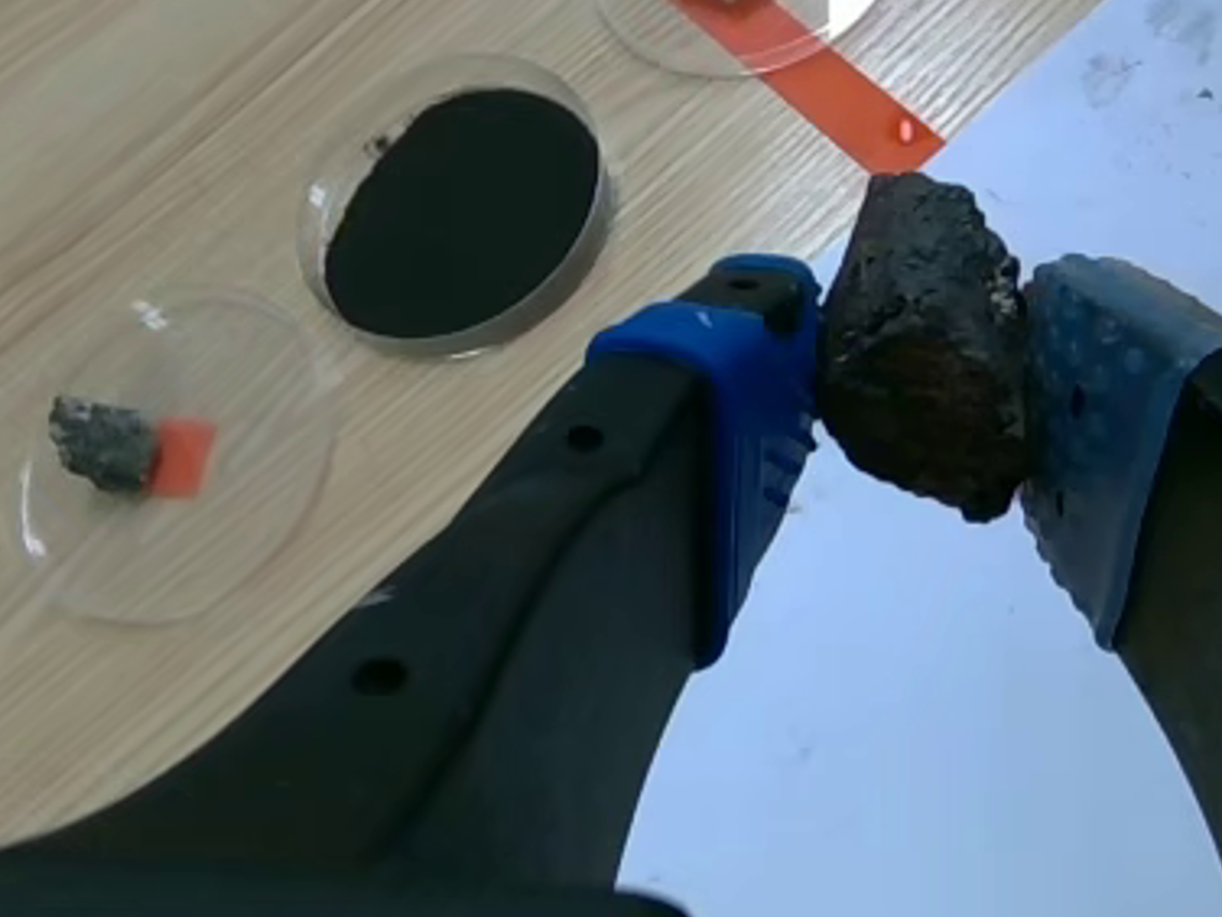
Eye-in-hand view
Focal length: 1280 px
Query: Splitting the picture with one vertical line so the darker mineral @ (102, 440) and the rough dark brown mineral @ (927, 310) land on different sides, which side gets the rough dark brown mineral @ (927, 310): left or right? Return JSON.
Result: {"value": "right"}
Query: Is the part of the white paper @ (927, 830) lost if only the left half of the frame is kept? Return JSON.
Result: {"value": "yes"}
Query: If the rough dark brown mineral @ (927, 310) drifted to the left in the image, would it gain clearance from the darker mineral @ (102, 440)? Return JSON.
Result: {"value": "no"}
